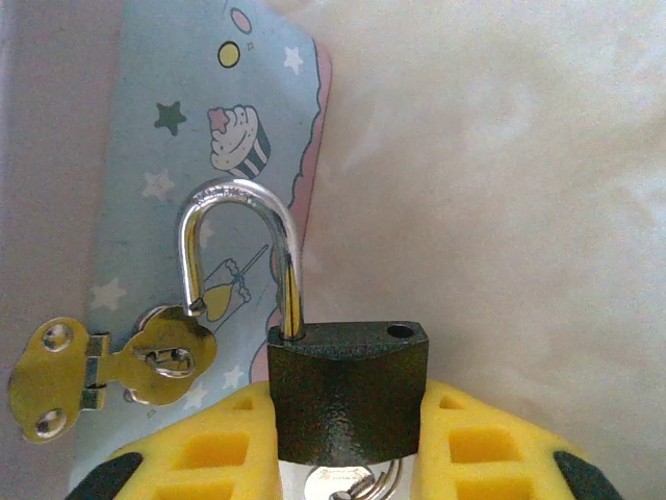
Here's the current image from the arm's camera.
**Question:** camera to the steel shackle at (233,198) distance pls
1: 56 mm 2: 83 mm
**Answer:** 2

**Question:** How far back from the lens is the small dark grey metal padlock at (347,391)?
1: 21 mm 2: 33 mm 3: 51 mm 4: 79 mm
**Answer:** 4

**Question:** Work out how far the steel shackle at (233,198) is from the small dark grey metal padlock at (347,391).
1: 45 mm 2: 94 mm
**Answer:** 1

